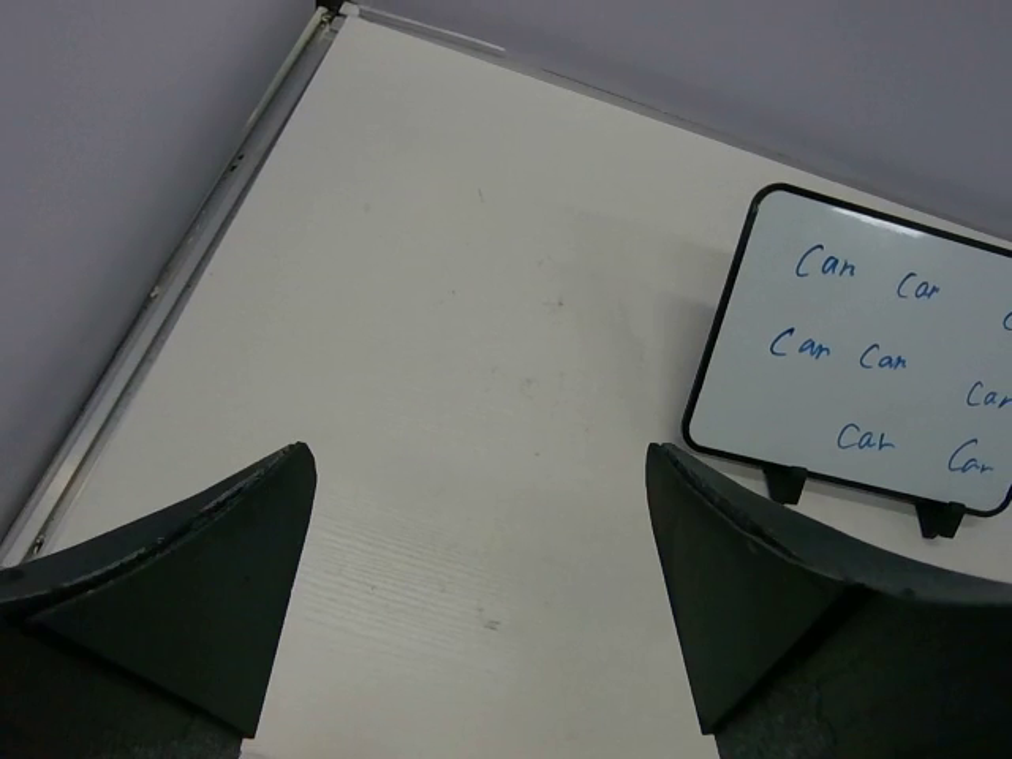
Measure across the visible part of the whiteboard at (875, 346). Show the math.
Real span ≈ 20.4 cm
Opposite edges: (838, 480), (911, 223)
Apparent span = √((911 - 838)² + (480 - 223)²) = 267 px
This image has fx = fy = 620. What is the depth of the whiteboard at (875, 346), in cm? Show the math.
Depth = focal length × real span / apparent span = 620 × 20.4 / 267 = 47.4 cm
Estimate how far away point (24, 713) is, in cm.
6.2
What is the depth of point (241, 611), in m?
0.108
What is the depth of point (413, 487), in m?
0.453
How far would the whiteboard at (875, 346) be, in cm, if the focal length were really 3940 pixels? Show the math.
Depth = focal length × real span / apparent span = 3940 × 20.4 / 267 = 301.0 cm
